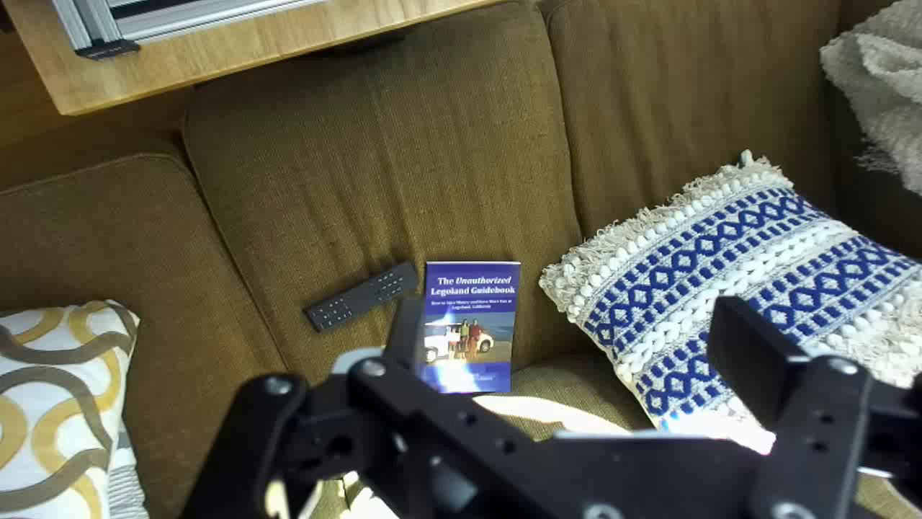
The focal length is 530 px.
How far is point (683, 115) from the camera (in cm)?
87.3
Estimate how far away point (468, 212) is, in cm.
82.0
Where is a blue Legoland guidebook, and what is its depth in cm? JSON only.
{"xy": [472, 287], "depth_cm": 85.3}
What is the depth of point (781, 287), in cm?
74.4
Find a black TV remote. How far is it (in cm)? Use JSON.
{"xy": [395, 282], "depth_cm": 80.8}
